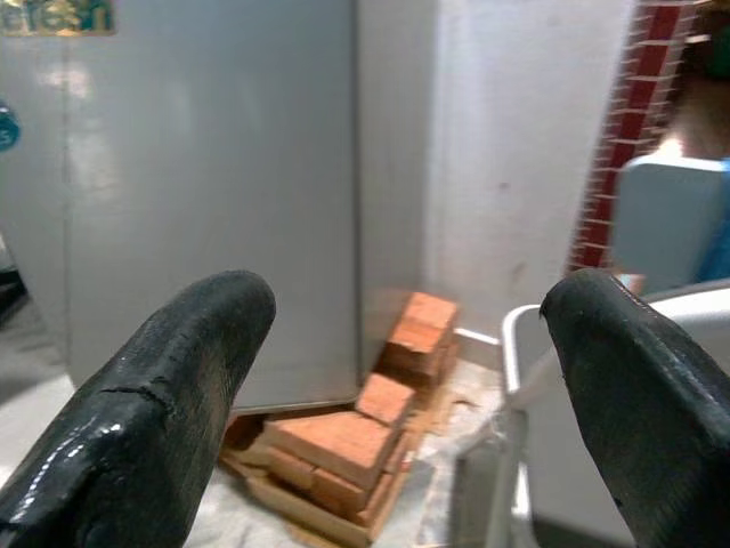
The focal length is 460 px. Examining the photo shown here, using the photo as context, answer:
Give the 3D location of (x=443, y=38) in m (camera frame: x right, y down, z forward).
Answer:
(0.145, -0.420, 0.832)

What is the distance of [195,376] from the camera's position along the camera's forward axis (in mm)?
67

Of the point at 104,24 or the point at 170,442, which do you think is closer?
the point at 170,442

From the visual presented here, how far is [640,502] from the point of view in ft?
0.23

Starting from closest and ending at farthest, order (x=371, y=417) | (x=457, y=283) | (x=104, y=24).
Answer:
(x=104, y=24), (x=371, y=417), (x=457, y=283)

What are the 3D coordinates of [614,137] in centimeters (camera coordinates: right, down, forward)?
(42.3, -22.2, 76.8)

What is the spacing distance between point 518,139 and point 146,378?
2.921ft

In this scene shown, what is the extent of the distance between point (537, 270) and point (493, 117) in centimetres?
31.8

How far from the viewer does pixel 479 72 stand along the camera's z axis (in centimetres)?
83.1

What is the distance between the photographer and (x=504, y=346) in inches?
23.84

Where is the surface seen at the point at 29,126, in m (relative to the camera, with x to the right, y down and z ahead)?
(-0.375, -0.161, 0.514)

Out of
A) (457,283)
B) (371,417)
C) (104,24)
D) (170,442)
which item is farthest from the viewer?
(457,283)

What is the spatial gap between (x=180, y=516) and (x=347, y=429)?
2.360 feet

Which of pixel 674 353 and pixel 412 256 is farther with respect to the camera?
pixel 412 256

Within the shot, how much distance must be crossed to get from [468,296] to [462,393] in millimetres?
218

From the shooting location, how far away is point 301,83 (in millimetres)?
514

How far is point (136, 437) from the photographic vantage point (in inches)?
2.20

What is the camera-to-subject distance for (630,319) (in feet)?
0.25

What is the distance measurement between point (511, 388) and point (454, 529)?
0.41m

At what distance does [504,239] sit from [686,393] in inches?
36.01

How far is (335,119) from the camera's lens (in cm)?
53.3

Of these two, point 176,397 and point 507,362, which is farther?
point 507,362

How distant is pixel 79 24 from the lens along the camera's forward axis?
463 millimetres
